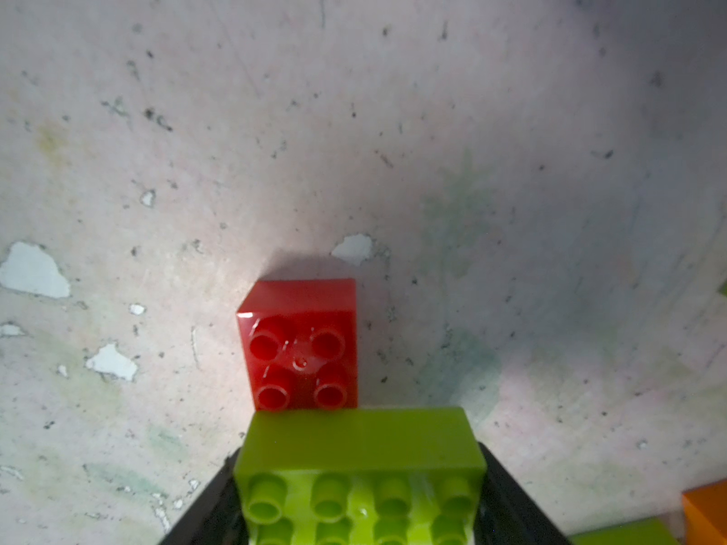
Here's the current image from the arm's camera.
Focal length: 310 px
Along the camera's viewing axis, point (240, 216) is 91 mm out.
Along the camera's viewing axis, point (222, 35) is 75 mm out.
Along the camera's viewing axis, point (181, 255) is 94 mm out.
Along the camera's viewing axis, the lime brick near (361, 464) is 69 mm out.
